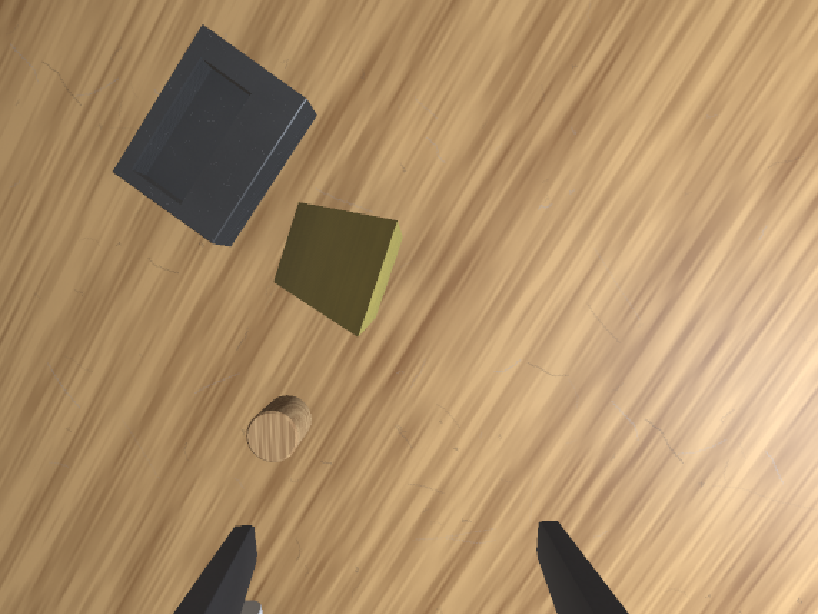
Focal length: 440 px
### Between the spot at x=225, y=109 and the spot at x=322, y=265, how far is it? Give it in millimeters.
94 mm.

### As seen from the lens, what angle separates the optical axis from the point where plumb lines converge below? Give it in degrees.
4°.

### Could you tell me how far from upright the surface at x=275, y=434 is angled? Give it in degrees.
90°.

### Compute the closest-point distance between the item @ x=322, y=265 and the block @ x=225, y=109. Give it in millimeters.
16 mm.

